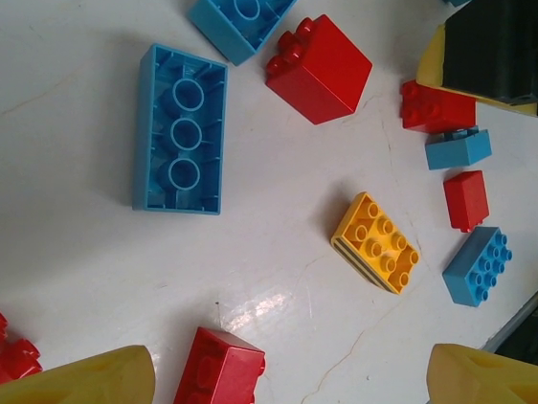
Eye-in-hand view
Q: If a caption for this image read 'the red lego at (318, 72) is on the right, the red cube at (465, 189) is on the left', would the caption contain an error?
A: yes
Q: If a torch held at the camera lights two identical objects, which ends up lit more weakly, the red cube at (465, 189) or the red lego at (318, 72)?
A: the red cube
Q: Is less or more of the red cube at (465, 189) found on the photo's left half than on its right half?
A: less
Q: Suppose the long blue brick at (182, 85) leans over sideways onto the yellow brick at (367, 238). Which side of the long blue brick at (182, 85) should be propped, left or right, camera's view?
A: right
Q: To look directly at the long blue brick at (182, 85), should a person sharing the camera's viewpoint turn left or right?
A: left
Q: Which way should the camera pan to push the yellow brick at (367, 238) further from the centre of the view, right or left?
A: left
